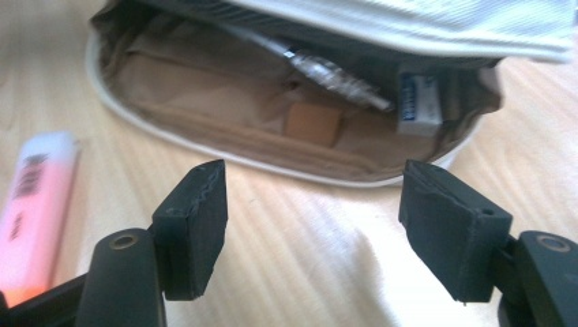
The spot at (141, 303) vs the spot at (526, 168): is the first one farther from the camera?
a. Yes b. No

b. No

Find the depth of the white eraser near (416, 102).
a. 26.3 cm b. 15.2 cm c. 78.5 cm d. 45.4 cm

b. 15.2 cm

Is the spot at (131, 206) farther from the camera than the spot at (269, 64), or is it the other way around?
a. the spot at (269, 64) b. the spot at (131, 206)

a. the spot at (269, 64)

